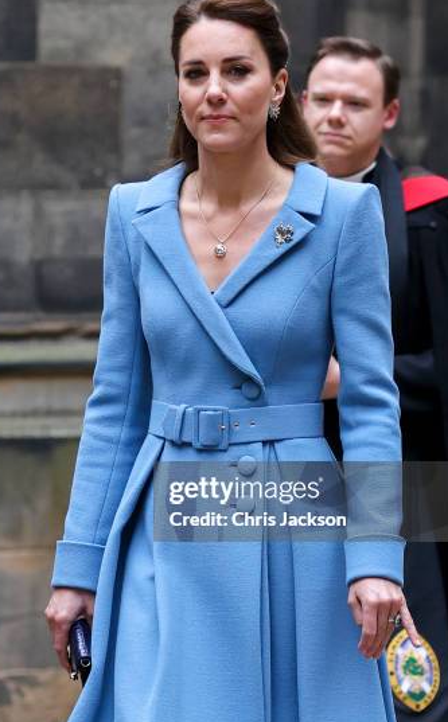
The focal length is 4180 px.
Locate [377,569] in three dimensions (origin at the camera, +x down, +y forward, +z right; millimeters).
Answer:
(376, 7538, 276)

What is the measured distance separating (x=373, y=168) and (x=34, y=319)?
3432mm

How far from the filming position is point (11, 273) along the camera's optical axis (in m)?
14.7

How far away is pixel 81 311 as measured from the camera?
48.4 ft

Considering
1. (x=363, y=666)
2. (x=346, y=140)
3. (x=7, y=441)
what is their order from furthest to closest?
(x=7, y=441) > (x=346, y=140) > (x=363, y=666)

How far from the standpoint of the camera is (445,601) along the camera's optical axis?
11.0 meters

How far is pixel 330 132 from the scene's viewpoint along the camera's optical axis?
37.0 ft

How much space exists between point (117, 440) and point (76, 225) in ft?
21.7

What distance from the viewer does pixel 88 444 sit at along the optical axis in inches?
321

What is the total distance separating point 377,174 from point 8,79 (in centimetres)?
350

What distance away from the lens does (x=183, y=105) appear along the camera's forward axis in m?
8.00

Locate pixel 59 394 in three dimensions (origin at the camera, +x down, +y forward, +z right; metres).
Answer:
(0.12, 14.53, -0.57)

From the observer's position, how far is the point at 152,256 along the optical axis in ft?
26.6

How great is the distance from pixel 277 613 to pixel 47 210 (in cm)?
709

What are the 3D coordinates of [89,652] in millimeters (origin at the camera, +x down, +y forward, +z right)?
(551, 7891, -254)

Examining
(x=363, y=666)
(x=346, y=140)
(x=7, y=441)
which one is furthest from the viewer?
(x=7, y=441)

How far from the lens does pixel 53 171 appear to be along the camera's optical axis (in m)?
14.7

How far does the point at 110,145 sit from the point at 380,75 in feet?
10.8

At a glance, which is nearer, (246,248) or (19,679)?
(246,248)

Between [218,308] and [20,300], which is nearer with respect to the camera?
[218,308]

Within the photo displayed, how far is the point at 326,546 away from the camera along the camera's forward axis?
25.6 feet

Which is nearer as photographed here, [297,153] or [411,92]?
[297,153]

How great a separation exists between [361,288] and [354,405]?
0.73 feet
